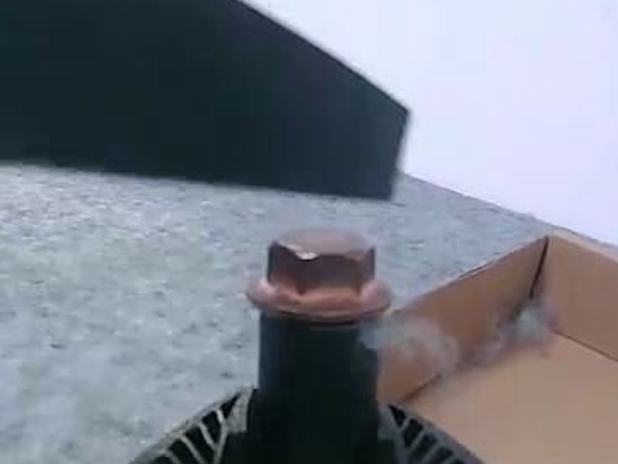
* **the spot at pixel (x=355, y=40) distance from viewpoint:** 50.5 centimeters
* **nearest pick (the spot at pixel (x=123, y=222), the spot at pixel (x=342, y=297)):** the spot at pixel (x=342, y=297)
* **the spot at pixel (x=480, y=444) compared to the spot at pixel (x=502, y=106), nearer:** the spot at pixel (x=480, y=444)
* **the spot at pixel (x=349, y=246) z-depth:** 11.3 centimeters
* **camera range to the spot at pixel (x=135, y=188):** 43.3 centimeters
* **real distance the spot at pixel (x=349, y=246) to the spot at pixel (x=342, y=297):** 0.8 centimeters
